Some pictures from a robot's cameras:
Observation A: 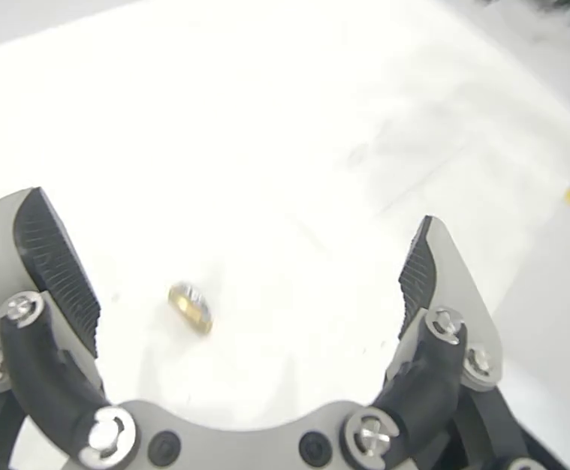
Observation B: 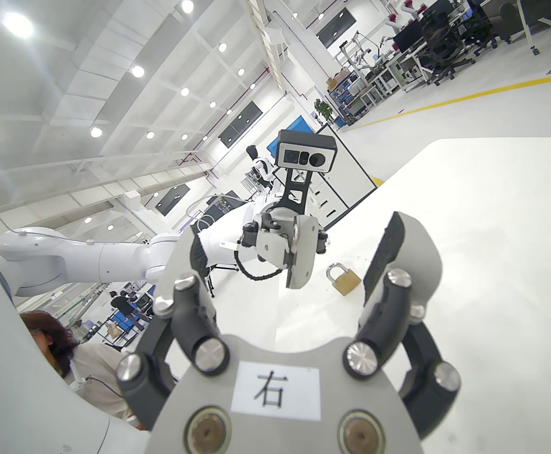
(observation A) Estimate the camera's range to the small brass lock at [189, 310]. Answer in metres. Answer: 0.307 metres
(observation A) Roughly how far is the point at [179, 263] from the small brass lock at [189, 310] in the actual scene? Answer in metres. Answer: 0.049 metres
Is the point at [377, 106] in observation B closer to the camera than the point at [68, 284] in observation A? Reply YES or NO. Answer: NO
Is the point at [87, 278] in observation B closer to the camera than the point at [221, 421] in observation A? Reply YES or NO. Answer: NO
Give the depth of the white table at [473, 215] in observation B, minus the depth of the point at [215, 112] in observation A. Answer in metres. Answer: -0.129 metres
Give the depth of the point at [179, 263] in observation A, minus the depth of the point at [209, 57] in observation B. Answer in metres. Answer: -3.849 metres
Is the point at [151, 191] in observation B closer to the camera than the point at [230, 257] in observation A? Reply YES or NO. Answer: NO
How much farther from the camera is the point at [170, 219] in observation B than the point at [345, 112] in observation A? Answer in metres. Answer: 5.210 metres
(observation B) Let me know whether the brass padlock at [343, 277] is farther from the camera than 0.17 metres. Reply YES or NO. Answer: YES
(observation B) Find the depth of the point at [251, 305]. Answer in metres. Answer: 2.450 metres
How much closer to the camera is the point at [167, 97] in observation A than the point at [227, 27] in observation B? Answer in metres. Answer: 3.447 metres
